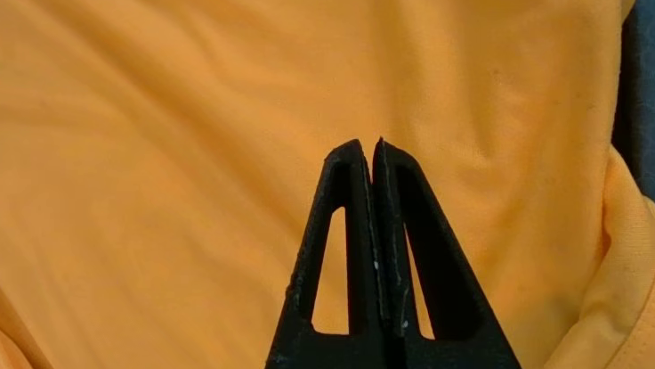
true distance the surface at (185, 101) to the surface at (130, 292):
91 mm
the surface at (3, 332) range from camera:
282 mm
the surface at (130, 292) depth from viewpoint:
261 mm
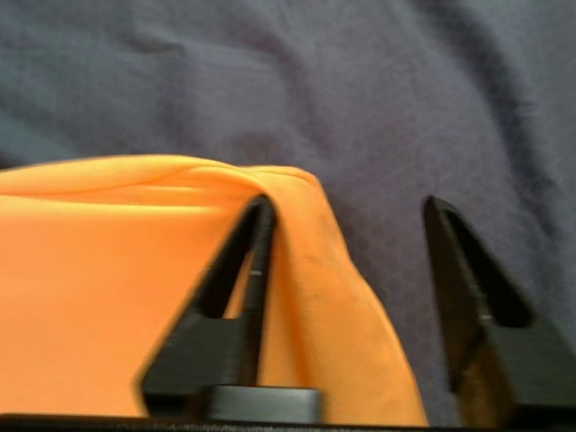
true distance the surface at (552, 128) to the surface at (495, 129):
30 mm
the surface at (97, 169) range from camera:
158 mm
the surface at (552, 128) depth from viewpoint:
187 mm
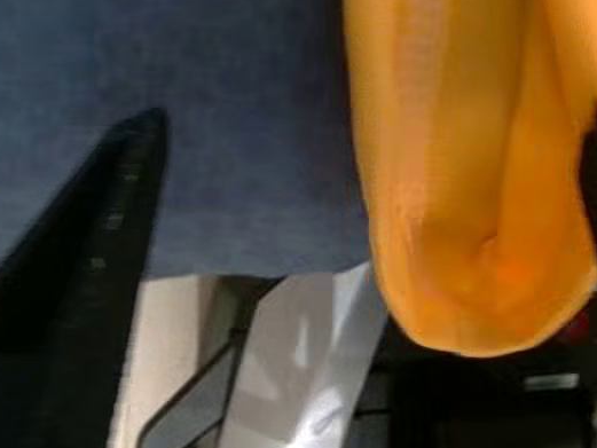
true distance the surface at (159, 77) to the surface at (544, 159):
67 mm
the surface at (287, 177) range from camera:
143 mm
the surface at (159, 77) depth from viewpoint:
125 mm
